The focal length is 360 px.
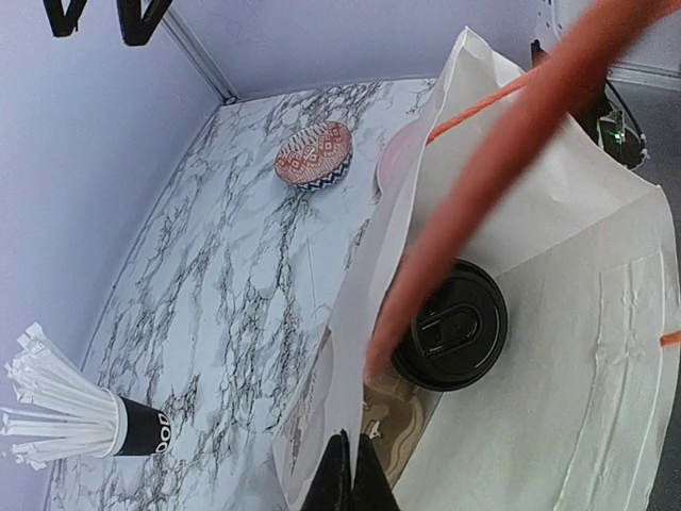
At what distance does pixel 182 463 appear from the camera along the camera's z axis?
39.1 centimetres

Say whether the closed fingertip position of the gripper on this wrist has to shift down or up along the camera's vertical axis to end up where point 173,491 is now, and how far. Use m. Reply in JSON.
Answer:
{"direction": "down", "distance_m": 0.252}

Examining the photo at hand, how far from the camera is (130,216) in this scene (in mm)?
664

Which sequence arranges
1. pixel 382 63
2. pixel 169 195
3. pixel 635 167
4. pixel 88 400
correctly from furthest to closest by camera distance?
pixel 169 195
pixel 382 63
pixel 635 167
pixel 88 400

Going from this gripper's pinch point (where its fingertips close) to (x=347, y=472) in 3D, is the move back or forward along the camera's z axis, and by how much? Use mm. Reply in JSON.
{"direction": "back", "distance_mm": 20}

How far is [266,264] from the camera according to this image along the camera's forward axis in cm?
48.7

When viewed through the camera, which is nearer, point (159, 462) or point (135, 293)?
point (159, 462)

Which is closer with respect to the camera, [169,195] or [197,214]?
[197,214]

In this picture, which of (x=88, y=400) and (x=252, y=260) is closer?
(x=88, y=400)

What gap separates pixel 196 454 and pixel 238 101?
2.518ft

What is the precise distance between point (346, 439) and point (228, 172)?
620mm

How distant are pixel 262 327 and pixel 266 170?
0.912 ft

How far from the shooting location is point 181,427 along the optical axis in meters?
0.417

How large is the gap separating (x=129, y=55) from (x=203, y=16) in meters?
0.185

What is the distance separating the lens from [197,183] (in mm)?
653

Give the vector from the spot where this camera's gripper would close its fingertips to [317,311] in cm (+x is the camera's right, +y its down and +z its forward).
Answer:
(-3.6, 0.5, 33.1)

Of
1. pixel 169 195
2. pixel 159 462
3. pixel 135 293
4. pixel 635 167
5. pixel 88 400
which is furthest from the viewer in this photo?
pixel 169 195

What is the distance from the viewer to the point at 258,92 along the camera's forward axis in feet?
2.642

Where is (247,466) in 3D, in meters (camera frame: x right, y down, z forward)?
(-0.116, 0.237, 0.361)

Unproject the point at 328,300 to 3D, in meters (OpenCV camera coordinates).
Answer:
(-0.023, 0.045, 0.425)

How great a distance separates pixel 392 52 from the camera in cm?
60.1

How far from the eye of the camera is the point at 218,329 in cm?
46.7

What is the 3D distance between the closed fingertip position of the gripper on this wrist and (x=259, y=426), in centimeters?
33.6

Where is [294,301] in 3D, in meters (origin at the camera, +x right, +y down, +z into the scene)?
(-0.066, 0.049, 0.443)

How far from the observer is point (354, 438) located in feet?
0.283

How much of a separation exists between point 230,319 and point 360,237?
206 mm

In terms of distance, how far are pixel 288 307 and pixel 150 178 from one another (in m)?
0.499
